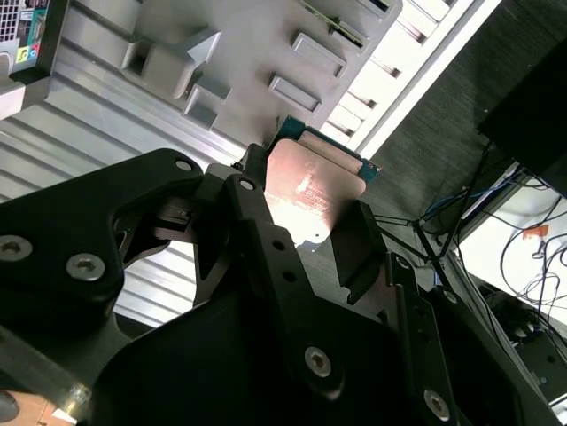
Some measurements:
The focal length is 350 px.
For the surface at column 523, row 234 versus the surface at column 192, row 131, closer to the camera is the surface at column 192, row 131.
In this image, the depth of the surface at column 367, row 281 is roughly 12cm.
The distance between the lens and the surface at column 83, row 49 is 37cm.
Between the surface at column 149, row 45 and the surface at column 423, row 165, the one closer to the camera is the surface at column 149, row 45.
Seen from the camera, the surface at column 324, row 309 lies at a depth of 8cm.
The estimated distance from the surface at column 324, row 309 to the surface at column 83, row 49 is 41cm.
The distance of the surface at column 423, row 165 from the surface at column 367, row 281 is about 134cm.
